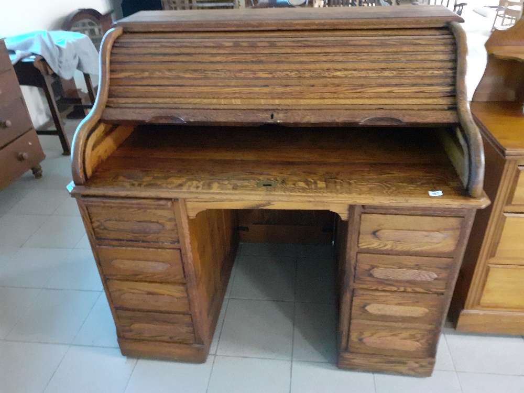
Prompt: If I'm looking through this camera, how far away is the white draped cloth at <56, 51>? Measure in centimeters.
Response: 392.4 centimeters

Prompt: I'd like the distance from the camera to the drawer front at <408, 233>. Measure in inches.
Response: 81.0 inches

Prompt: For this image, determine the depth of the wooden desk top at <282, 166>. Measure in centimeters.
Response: 213.7 centimeters

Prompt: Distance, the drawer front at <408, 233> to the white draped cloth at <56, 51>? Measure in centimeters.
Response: 280.8 centimeters

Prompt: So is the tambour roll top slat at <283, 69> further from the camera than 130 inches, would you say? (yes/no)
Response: no

